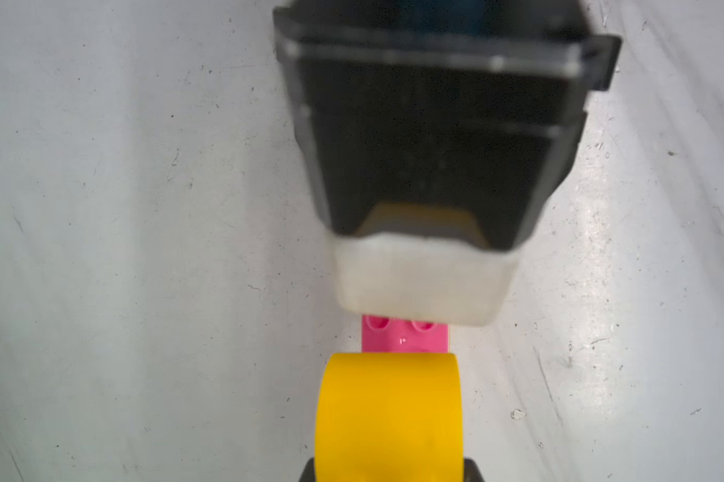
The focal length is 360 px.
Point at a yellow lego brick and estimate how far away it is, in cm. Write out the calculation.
Pixel: (388, 463)
Edges: (315, 471), (462, 471)
Apparent size = 462 - 315 = 147 px
Physical size ≈ 3.1 cm
Depth = focal length * physical size / apparent size = 360 * 3.1 / 147 = 7.6 cm
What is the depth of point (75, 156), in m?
0.22
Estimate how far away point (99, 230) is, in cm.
21.7
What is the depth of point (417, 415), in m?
0.08
